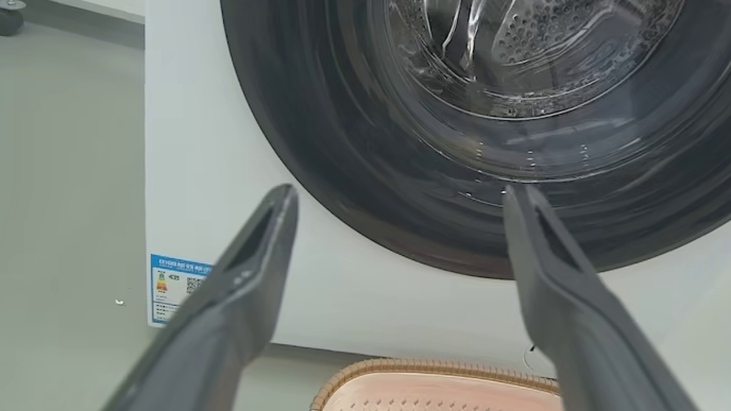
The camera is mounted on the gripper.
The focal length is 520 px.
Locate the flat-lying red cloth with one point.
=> Flat-lying red cloth not visible
